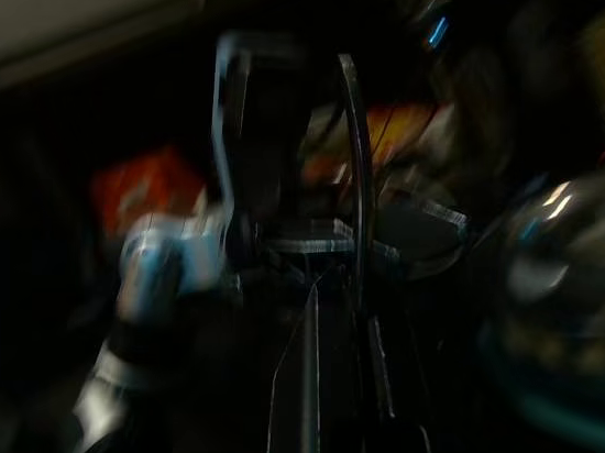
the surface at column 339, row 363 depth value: 8 centimeters
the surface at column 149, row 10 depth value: 90 centimeters
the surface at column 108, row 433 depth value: 32 centimeters
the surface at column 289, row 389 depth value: 7 centimeters
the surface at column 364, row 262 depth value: 9 centimeters
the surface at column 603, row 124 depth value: 53 centimeters
